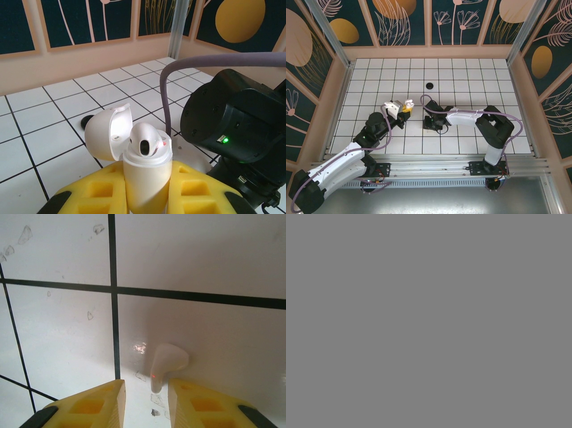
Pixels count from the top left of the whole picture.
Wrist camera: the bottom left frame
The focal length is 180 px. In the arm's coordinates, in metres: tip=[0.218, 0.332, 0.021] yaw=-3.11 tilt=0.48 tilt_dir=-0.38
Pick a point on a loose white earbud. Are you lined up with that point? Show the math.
Loose white earbud: at (169, 360)
Going straight down, the gripper lands at: (153, 378)
Gap right in the picture ~ 0.009 m
Gap up in the picture ~ 0.014 m
Picture right, in the arm's axes = (cos(yaw), sin(yaw)) = (cos(-3.11), sin(-3.11)) = (-1.000, -0.032)
Picture up, in the arm's axes = (-sin(yaw), cos(yaw)) = (0.032, -1.000)
Move = gap right * picture right + gap up * picture up = 0.009 * (-1.000, -0.032) + 0.014 * (0.032, -1.000) = (-0.009, -0.014) m
New position = tip + move = (0.218, 0.332) + (-0.009, -0.014) = (0.209, 0.318) m
Distance to move = sqrt((-0.009)**2 + (-0.014)**2) = 0.017 m
Lined up (within 0.02 m)? 0.017 < 0.02, so yes
